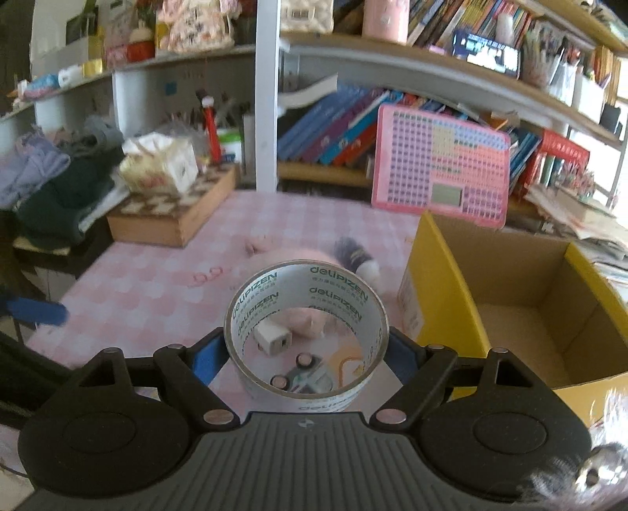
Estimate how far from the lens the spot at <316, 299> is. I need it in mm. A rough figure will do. 166
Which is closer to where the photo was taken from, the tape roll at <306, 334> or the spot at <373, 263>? tape roll at <306, 334>
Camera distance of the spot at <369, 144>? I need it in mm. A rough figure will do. 589
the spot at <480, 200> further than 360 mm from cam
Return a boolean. True
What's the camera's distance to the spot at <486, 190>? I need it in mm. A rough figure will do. 526
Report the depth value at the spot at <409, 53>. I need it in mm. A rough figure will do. 429
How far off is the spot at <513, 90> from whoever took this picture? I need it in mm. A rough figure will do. 455
